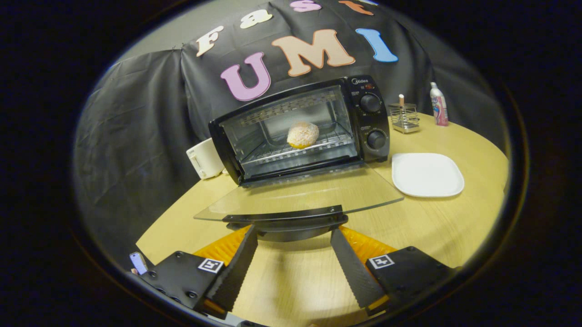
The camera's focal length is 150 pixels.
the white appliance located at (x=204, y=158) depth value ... 51 cm.
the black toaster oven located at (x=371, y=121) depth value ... 22 cm.
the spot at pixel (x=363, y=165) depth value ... 27 cm.
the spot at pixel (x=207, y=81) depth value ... 66 cm.
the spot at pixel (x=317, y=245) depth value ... 16 cm.
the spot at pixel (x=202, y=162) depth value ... 52 cm.
